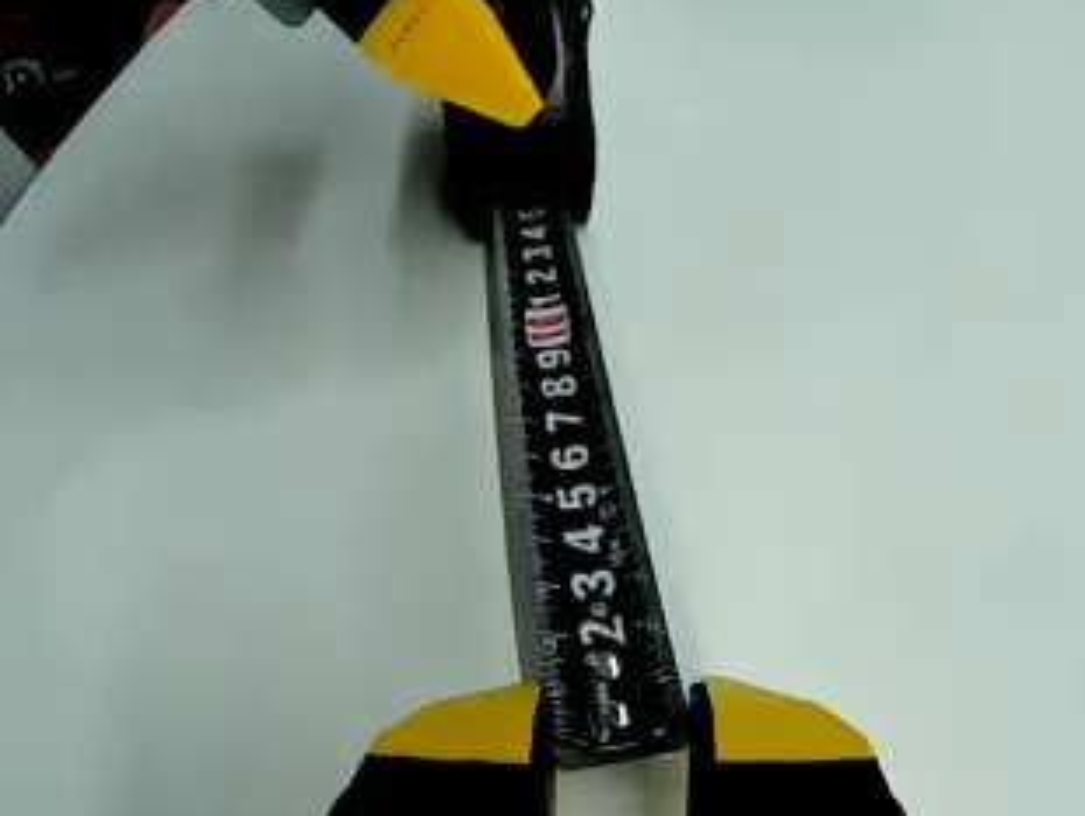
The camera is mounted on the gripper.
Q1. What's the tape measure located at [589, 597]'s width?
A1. About 25 mm

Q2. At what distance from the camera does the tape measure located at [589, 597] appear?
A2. About 125 mm

